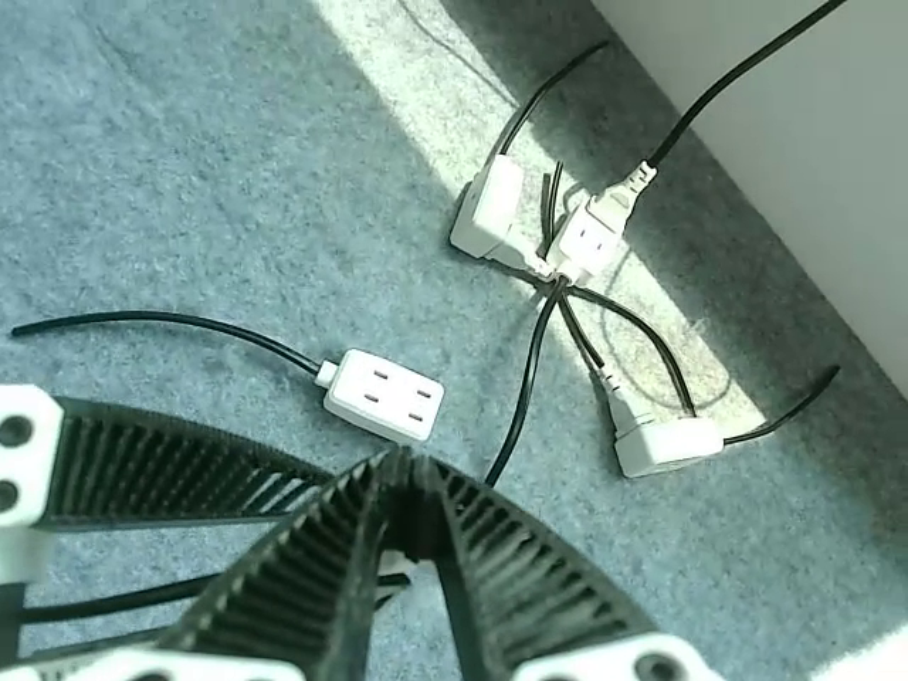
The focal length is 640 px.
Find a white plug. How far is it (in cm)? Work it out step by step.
Location: (373, 393)
Opposite edges: (319, 371), (434, 419)
Span in the image = √((434 − 319)² + (419 − 371)²) = 125 px
Real span ≈ 5.2 cm
Depth = focal length × real span / span in the image = 640 × 5.2 / 125 = 26.6 cm
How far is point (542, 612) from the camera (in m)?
0.08
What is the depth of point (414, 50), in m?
0.32
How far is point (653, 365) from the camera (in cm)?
32.6
